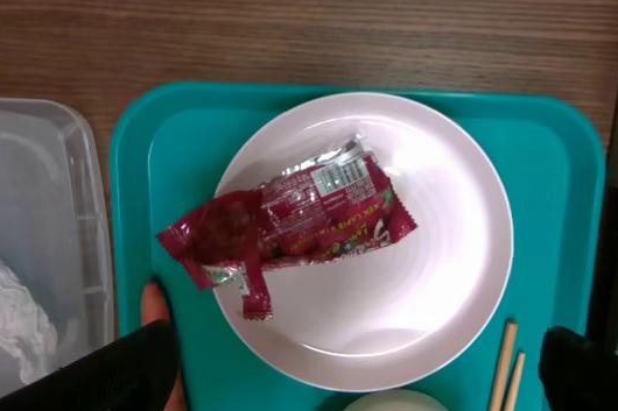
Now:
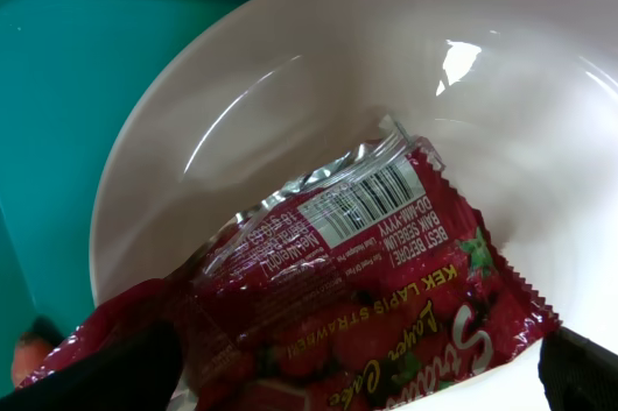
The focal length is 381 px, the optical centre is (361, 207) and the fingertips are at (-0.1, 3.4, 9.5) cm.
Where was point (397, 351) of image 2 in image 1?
[347, 240]
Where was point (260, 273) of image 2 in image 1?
[284, 204]
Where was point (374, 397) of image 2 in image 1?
[335, 253]
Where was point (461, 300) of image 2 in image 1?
[378, 218]
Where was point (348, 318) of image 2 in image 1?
[324, 230]
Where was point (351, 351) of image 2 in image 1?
[326, 240]
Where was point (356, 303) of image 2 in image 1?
[329, 224]
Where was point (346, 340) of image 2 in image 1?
[323, 237]
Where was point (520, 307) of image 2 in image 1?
[403, 220]
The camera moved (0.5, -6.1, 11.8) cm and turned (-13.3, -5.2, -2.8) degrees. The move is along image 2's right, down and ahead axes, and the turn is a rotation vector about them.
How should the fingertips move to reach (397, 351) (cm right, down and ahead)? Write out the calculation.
In image 1: (347, 240)
Lens distortion: small
Corrected for the turn = (347, 240) rotated by (13.3, 5.2, 2.8) degrees = (382, 151)
Shift in y = 151 - 351 = -200 px
Pixels from centre = 151 - 207 = -56 px
Depth = (focal length * move down - pixels from centre * move ahead) / shift = (381 * (-6.1) - (-56) * 11.8) / (-200) = (-2324.1 - (-660.8)) / (-200) = -1663.3 / (-200) = 8.3 cm
Right of the camera = (x - centre x) * depth / focal length = (397 - 361) * 8.3 / 381 = 0.8 cm
Down from the camera = (y - centre y) * depth / focal length = (351 - 207) * 8.3 / 381 = 3.1 cm
From the fingertips = (right, down, depth) - fingertips = (0.8, 3.1, 8.3) - (-0.1, 3.4, 9.5) = (0.9, -0.3, -1.2) cm
Would the fingertips close on that exact spot? yes
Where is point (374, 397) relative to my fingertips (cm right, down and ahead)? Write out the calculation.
In image 1: (335, 253)
Lens distortion: small
Corrected for the turn = (335, 253) rotated by (13.3, 5.2, 2.8) degrees = (370, 164)
Shift in y = 164 - 397 = -233 px
Pixels from centre = 164 - 207 = -43 px
Depth = (focal length * move down - pixels from centre * move ahead) / shift = (381 * (-6.1) - (-43) * 11.8) / (-233) = (-2324.1 - (-507.4)) / (-233) = -1816.7 / (-233) = 7.8 cm
Right of the camera = (x - centre x) * depth / focal length = (374 - 361) * 7.8 / 381 = 0.3 cm
Down from the camera = (y - centre y) * depth / focal length = (397 - 207) * 7.8 / 381 = 3.9 cm
From the fingertips = (right, down, depth) - fingertips = (0.3, 3.9, 7.8) - (-0.1, 3.4, 9.5) = (0.4, 0.5, -1.7) cm
Would the fingertips close on that exact spot? yes
